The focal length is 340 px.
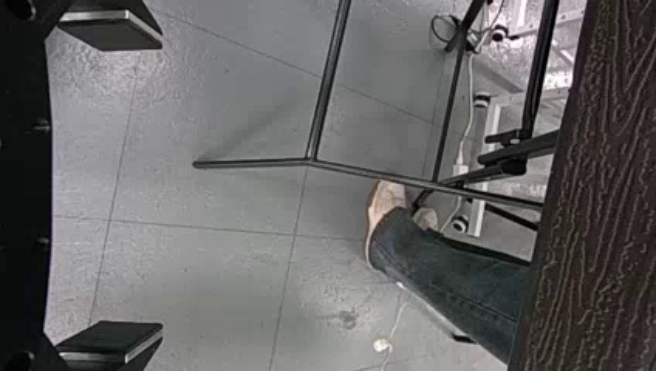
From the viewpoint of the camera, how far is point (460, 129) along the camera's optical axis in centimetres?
117.1

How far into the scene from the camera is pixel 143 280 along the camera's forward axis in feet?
2.171

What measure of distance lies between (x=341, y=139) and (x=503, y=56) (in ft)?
2.697

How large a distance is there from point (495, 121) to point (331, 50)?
768mm

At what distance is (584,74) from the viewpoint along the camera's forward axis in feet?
0.320

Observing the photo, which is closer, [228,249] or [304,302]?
[228,249]

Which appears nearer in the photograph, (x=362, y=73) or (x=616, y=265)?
(x=616, y=265)

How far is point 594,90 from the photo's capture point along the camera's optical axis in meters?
0.094

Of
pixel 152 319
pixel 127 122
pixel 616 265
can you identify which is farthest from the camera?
pixel 152 319

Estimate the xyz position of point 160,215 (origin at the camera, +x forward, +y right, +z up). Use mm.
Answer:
(668, -346, -63)

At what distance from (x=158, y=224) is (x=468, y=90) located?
104.9 cm

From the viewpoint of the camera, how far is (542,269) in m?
0.098

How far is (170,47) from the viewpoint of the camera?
650 millimetres

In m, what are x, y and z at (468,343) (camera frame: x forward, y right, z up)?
(1.341, 0.541, -0.644)

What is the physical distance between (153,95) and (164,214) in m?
0.234

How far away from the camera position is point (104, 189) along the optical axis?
611 mm

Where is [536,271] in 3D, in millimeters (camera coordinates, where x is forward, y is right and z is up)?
(100, 61, -26)

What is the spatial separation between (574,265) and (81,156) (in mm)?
715

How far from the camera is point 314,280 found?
2.936ft

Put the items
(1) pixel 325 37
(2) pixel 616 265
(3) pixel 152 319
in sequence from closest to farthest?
(2) pixel 616 265 → (3) pixel 152 319 → (1) pixel 325 37

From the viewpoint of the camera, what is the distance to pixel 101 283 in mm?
622

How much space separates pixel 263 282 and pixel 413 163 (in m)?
0.577

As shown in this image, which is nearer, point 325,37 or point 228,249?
point 228,249
